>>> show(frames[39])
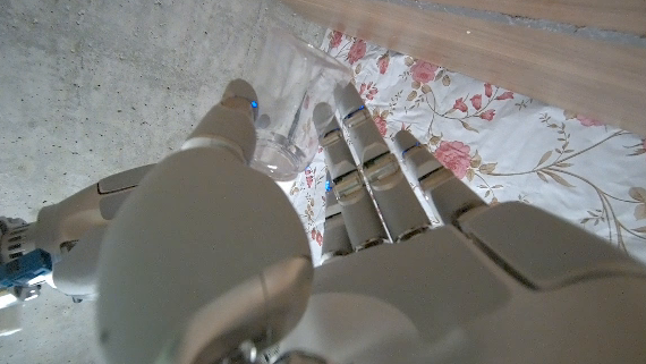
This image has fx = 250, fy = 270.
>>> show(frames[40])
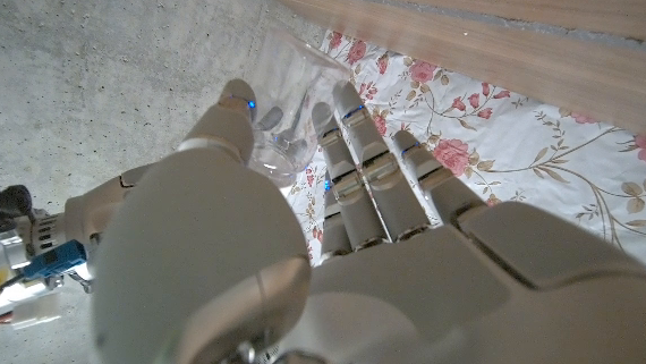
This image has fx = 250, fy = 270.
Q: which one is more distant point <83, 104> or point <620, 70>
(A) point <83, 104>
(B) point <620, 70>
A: (A)
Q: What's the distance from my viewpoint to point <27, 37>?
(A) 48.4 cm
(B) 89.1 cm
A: (A)
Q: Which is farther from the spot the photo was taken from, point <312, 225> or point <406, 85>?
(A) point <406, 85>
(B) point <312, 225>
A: (B)
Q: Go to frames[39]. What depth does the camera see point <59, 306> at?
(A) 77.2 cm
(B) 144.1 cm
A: (A)
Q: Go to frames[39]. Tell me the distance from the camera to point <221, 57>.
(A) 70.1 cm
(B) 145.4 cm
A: (A)
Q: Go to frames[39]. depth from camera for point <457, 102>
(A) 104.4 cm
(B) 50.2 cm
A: (B)
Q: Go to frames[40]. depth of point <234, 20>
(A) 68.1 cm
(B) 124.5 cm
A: (A)
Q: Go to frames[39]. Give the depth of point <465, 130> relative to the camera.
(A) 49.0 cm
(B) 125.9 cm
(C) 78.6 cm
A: (A)
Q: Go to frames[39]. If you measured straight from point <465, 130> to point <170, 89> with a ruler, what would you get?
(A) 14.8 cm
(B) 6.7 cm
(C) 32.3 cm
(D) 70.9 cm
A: (D)
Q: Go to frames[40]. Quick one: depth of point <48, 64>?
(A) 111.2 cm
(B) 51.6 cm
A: (B)
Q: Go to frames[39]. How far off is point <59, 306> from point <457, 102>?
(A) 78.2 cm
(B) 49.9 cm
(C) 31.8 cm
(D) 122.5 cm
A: (D)
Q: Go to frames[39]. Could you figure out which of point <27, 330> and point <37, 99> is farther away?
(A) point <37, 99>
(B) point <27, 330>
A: (B)
